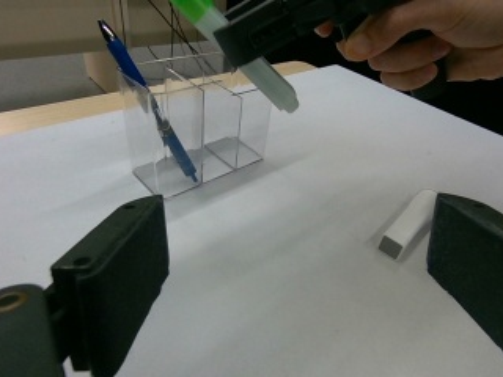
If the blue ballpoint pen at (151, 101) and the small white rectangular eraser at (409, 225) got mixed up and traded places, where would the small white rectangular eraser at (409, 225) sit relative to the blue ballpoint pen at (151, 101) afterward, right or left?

left

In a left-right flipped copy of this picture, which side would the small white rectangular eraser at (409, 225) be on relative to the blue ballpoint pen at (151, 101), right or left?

left

